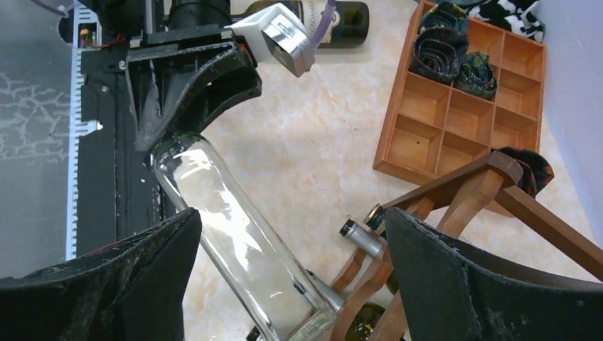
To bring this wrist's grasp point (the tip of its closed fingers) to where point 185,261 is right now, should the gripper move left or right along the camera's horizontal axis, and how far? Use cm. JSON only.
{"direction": "left", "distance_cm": 4.4}

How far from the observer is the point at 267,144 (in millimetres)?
513

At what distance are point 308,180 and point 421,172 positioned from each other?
0.582ft

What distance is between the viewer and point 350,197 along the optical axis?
0.505 meters

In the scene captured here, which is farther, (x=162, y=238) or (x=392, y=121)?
(x=392, y=121)

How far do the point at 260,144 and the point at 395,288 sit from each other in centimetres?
30.2

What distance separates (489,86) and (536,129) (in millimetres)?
114

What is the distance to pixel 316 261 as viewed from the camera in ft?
1.540

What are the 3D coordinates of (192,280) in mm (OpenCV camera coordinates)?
(-157, 156, 440)

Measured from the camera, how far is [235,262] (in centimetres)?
22.8

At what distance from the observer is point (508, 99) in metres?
0.587

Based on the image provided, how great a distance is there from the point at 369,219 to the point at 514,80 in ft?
1.510

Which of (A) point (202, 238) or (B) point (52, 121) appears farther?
(B) point (52, 121)

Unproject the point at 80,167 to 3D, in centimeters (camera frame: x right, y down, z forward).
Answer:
(-33.4, -0.8, 45.9)

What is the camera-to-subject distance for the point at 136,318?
0.089 meters

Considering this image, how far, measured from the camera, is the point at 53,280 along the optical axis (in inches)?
2.60

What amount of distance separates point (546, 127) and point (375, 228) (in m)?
0.495

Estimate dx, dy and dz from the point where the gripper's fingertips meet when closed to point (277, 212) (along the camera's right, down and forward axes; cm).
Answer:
(-3.4, 4.1, 33.4)

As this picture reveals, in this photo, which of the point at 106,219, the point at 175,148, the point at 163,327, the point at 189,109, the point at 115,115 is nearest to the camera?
the point at 163,327

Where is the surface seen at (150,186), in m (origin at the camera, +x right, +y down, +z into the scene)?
(-0.232, 0.021, 0.469)

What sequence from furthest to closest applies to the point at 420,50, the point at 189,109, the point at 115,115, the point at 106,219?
the point at 420,50, the point at 115,115, the point at 106,219, the point at 189,109

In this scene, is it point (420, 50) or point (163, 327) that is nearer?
point (163, 327)

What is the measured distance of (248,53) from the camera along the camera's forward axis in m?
0.278

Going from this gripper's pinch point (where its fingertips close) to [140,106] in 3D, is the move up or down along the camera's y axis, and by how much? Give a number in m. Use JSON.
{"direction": "up", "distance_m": 0.079}

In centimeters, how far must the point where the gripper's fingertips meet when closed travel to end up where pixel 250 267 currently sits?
9.9

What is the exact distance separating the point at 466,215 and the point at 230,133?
0.377 meters

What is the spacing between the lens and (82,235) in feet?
1.423
